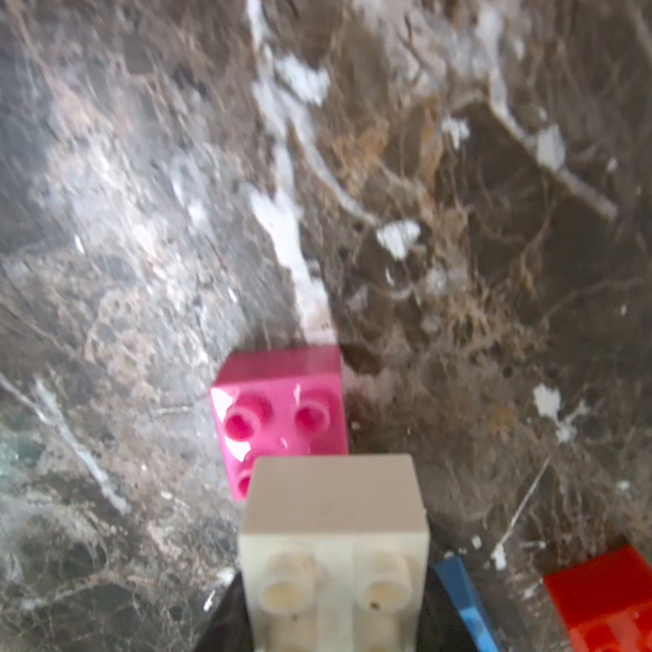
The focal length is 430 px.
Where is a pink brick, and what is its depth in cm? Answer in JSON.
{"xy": [275, 391], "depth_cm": 10.0}
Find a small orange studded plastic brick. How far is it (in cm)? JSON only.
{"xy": [611, 599], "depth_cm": 13.3}
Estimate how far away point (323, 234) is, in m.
0.11
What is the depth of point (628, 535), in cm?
14.2
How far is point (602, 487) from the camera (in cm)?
13.5
